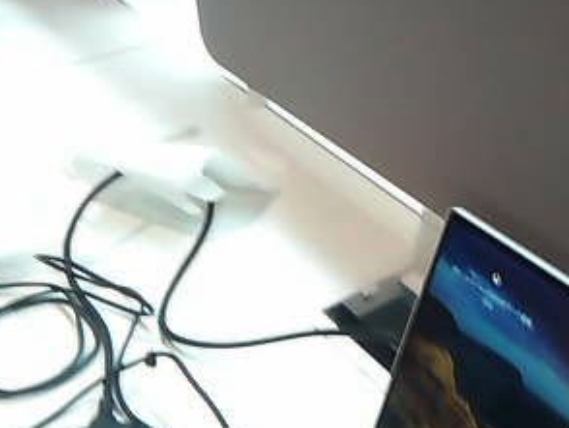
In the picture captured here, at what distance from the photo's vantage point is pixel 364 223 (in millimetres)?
761

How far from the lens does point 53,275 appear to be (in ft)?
2.359

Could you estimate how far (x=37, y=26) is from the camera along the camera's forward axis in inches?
45.18

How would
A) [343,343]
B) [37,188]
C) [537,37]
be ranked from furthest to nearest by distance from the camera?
[37,188] → [343,343] → [537,37]

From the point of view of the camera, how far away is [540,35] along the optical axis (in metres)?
0.555

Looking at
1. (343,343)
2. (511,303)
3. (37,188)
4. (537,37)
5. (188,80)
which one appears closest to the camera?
(511,303)

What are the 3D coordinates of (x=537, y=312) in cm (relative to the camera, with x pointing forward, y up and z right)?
(39.4, -4.5, 11.6)

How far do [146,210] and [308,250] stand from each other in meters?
0.149

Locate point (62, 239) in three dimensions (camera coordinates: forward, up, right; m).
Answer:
(0.750, -0.021, -0.179)

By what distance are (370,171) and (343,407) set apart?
0.295 meters

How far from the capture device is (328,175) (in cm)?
82.8

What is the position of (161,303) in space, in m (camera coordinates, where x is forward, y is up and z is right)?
(0.686, -0.068, -0.093)

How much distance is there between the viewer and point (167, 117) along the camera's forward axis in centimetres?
93.7

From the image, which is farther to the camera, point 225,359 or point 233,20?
point 233,20

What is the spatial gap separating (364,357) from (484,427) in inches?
8.11

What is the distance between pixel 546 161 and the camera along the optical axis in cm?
58.8

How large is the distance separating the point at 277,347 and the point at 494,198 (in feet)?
0.642

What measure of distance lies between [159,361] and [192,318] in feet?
0.160

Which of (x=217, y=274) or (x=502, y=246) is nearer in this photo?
(x=502, y=246)

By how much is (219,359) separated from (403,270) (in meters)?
0.169

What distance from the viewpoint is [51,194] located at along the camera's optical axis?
0.801 meters

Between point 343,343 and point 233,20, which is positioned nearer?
point 343,343

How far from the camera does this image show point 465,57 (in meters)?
0.624
